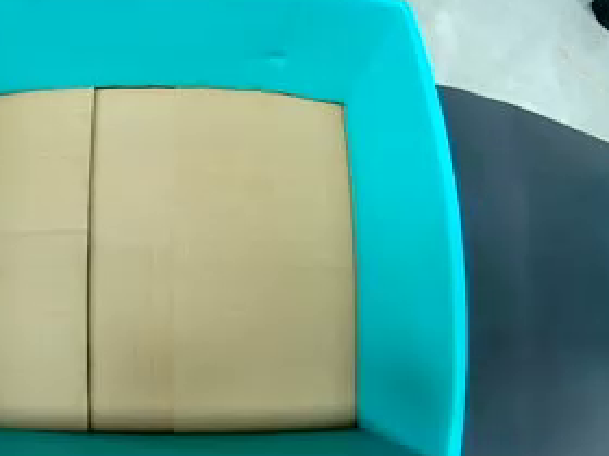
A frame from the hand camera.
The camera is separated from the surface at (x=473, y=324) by 404 millimetres.
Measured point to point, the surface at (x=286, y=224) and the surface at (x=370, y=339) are 110 millimetres apart.
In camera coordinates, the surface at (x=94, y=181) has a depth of 330 millimetres.
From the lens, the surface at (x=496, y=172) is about 454 millimetres away.
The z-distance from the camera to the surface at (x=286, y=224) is 366 millimetres.
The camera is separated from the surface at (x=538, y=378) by 419 millimetres.
